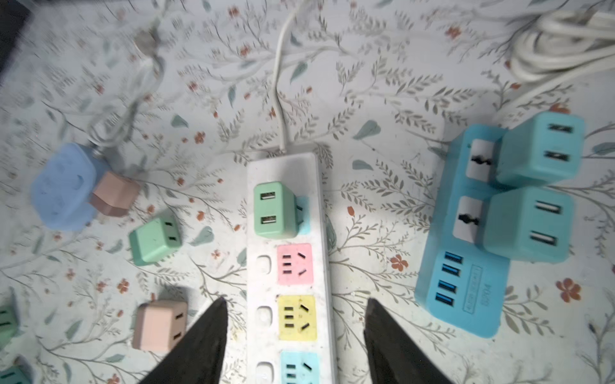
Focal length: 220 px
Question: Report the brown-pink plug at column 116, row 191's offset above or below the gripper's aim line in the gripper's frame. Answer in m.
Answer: The gripper's vertical error to the brown-pink plug at column 116, row 191, expressed in its own frame, is 0.041 m down.

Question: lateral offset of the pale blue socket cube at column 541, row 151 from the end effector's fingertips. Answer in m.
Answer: I'd say 0.157 m to the right.

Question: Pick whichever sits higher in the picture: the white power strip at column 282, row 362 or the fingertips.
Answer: In the picture, the fingertips appear higher than the white power strip at column 282, row 362.

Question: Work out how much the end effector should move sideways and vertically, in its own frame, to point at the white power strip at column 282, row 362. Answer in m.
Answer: Shift 0.010 m to the left and 0.122 m down.

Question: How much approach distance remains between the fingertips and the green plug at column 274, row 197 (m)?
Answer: 0.088 m in the pointing direction.

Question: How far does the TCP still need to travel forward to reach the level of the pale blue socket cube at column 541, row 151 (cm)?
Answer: I'd say 6.8 cm.

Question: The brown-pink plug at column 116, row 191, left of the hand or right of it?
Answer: For the brown-pink plug at column 116, row 191, it's left.

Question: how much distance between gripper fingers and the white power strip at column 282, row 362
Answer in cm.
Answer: approx 12.9 cm

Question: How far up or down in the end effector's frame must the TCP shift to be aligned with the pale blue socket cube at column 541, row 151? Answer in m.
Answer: Move 0.045 m up.

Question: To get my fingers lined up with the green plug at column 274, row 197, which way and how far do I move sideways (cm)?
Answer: Close to 1.5 cm to the left.

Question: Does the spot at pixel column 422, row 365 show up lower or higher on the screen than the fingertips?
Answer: The spot at pixel column 422, row 365 is lower in the photo.

